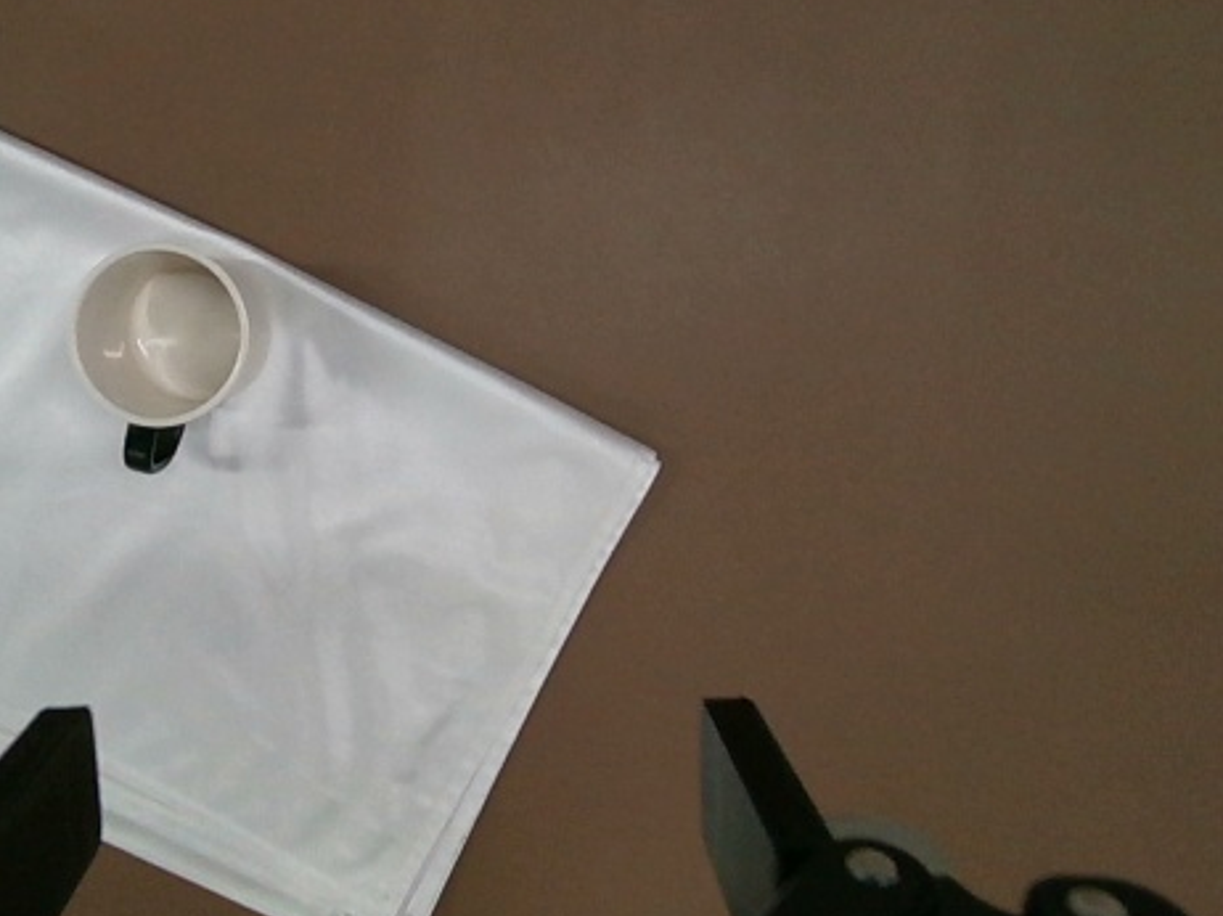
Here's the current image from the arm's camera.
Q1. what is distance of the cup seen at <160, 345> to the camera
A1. Around 23.9in.

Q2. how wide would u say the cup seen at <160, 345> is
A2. 3.8in, roughly.

